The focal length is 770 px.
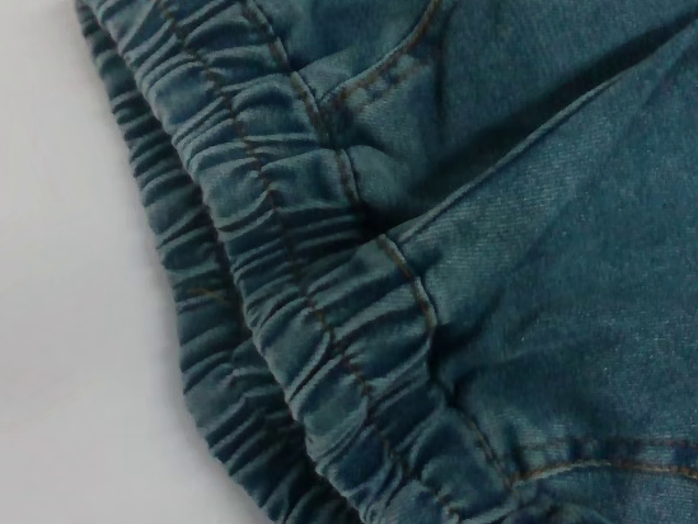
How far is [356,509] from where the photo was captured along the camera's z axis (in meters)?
0.209

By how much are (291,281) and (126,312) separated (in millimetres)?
53

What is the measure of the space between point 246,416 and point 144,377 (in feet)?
0.109

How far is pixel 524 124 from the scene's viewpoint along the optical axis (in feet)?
0.767

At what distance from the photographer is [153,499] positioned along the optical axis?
8.67 inches

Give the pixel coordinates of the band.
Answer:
(312, 331)

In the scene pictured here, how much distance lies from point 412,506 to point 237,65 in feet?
0.436

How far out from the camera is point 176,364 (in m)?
0.226

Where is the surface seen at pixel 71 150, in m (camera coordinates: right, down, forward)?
(-0.084, -0.034, 0.236)

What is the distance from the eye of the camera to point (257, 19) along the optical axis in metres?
0.228

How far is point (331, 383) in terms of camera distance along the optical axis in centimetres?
20.6

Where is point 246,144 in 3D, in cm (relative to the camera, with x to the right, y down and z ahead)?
(-2.9, -3.3, 21.6)

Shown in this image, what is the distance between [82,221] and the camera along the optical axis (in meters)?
0.233

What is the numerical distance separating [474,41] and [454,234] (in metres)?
0.061

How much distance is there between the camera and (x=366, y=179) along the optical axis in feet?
0.725
